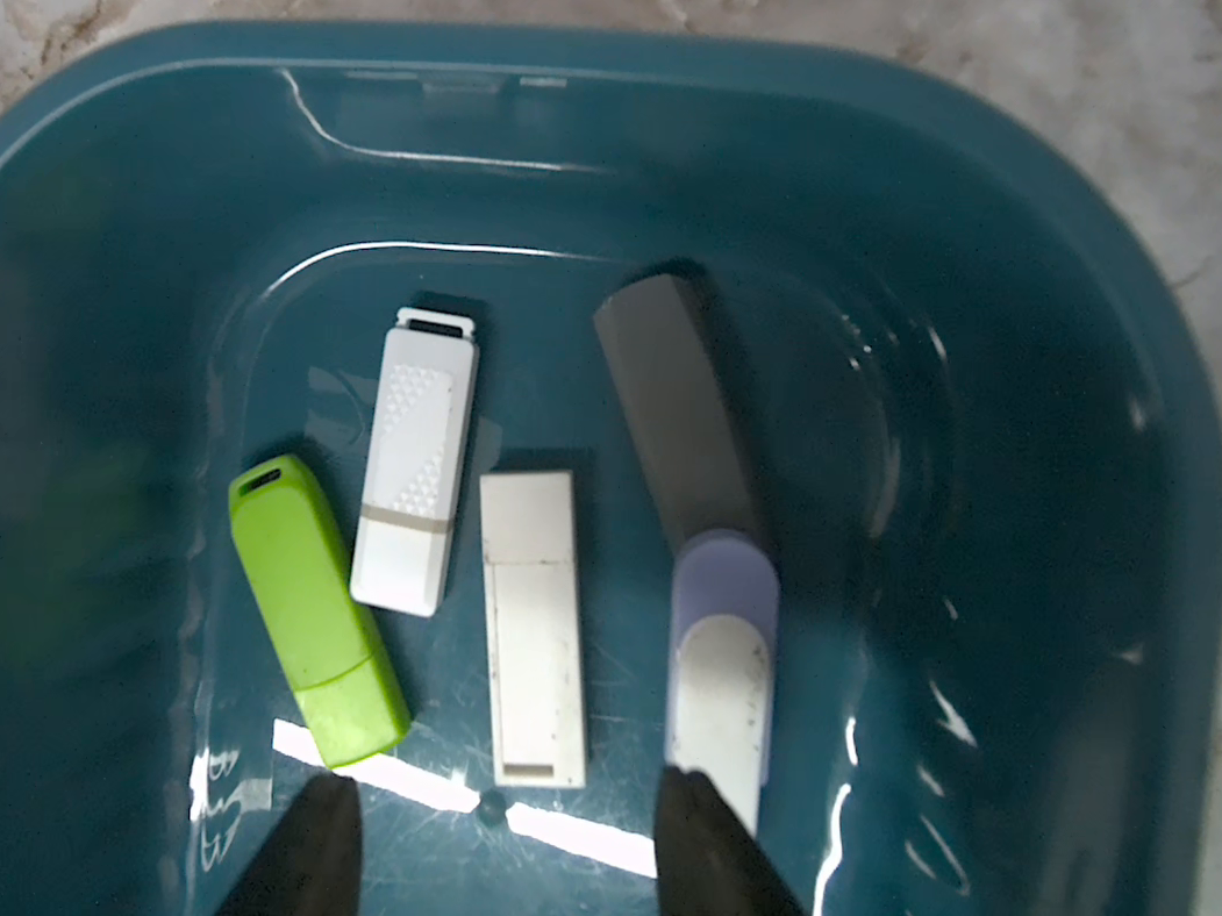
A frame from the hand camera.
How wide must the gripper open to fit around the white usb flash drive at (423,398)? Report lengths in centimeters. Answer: 1.8 centimeters
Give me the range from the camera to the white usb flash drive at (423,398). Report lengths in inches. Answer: 6.0 inches
